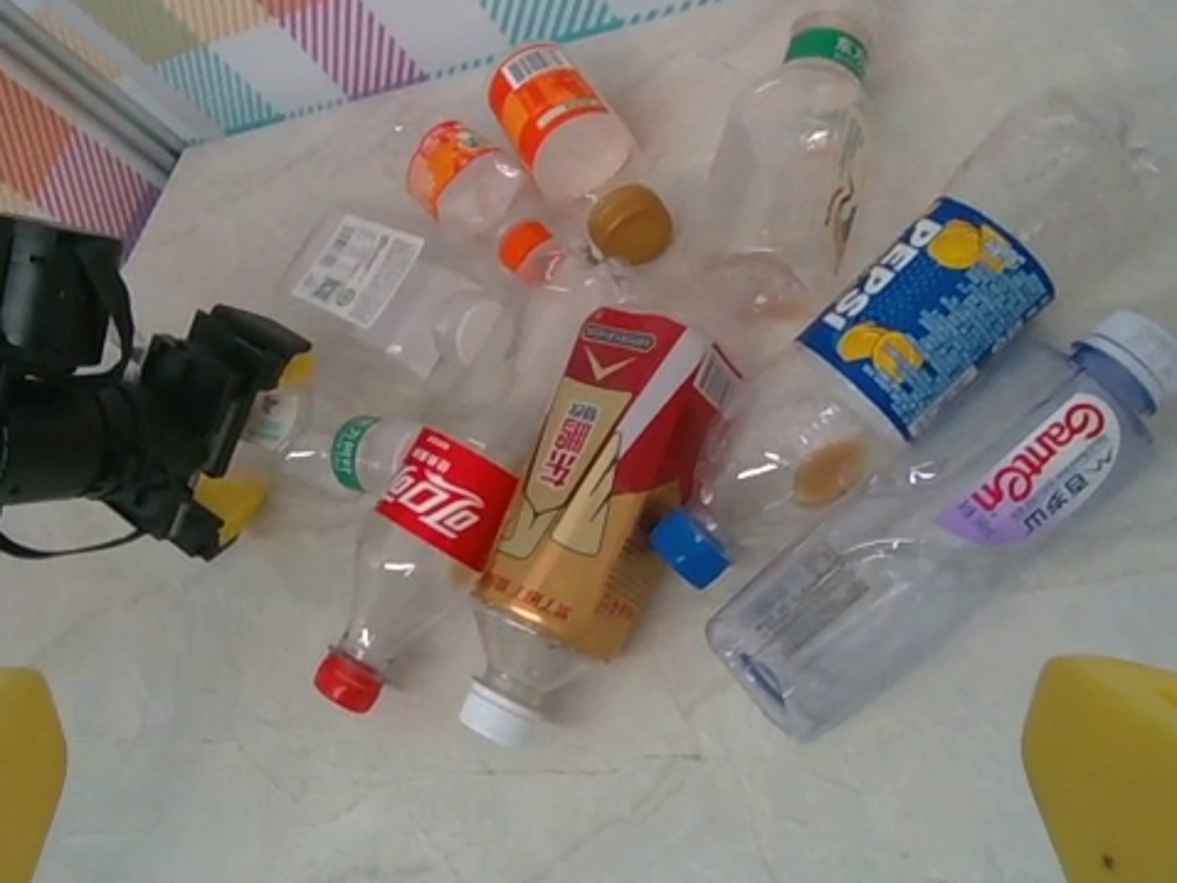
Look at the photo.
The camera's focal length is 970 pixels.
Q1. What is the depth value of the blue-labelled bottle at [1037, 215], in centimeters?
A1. Close to 35.3 centimeters.

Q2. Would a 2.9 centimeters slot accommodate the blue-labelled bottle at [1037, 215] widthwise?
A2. nope

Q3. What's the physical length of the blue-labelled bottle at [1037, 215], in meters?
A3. That's around 0.235 meters.

